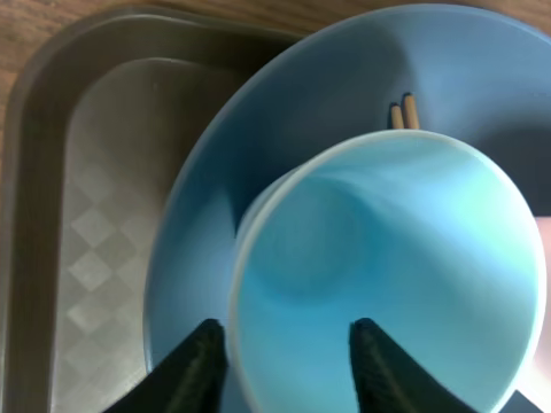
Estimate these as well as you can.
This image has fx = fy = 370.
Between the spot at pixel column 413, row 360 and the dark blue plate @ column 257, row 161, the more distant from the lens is the dark blue plate @ column 257, row 161.
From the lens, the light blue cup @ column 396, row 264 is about 13.2 cm away.
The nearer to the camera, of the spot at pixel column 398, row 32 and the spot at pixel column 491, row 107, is the spot at pixel column 398, row 32.
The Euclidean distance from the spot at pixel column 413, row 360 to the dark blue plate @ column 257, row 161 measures 8.1 cm.
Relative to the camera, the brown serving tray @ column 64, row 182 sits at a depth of 14.4 cm.
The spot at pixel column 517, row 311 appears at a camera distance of 8.9 cm.
